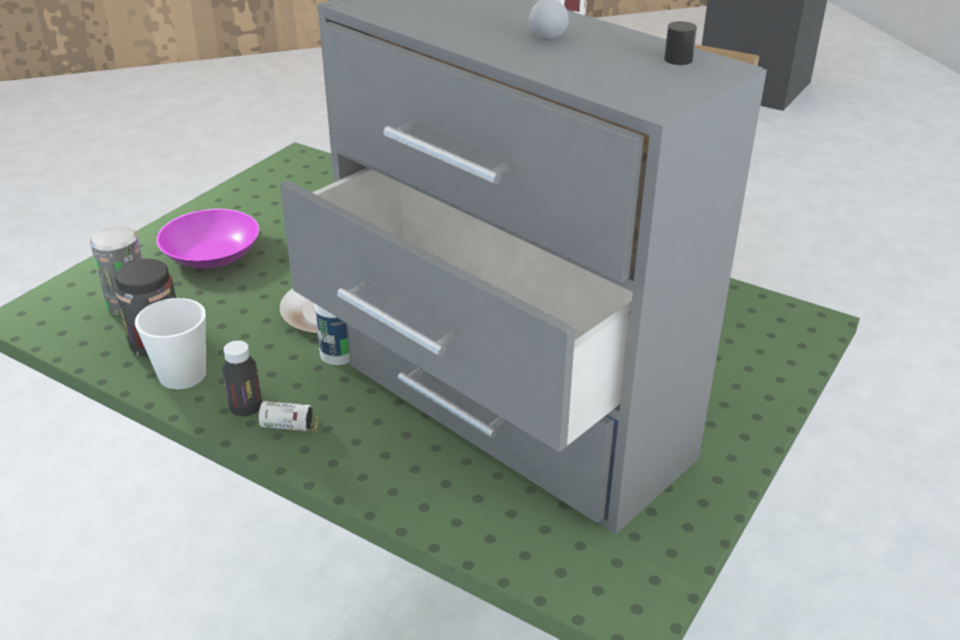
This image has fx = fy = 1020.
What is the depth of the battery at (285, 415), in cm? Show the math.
True size ≈ 6.7 cm
Opposite edges: (259, 413), (311, 418)
Size in pixels = √((311 - 259)² + (418 - 413)²) = 52 px
Depth = focal length · true size / size in pixels = 1020 · 6.7 / 52 = 131.4 cm
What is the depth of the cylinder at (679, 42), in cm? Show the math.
True size ≈ 4.0 cm
Opposite edges: (677, 64), (683, 21)
Size in pixels = √((683 - 677)² + (64 - 21)²) = 43 px
Depth = focal length · true size / size in pixels = 1020 · 4.0 / 43 = 94.9 cm
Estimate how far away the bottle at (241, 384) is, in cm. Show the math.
True size ≈ 10.2 cm
Opposite edges: (234, 341), (247, 415)
Size in pixels = √((247 - 234)² + (415 - 341)²) = 75 px
Depth = focal length · true size / size in pixels = 1020 · 10.2 / 75 = 138.7 cm
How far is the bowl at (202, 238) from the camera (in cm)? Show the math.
True size ≈ 15.6 cm
Opposite edges: (157, 243), (257, 234)
Size in pixels = √((257 - 157)² + (243 - 234)²) = 100 px
Depth = focal length · true size / size in pixels = 1020 · 15.6 / 100 = 159.1 cm
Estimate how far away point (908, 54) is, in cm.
422.0
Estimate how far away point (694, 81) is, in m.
0.948
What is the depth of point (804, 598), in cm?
193.8
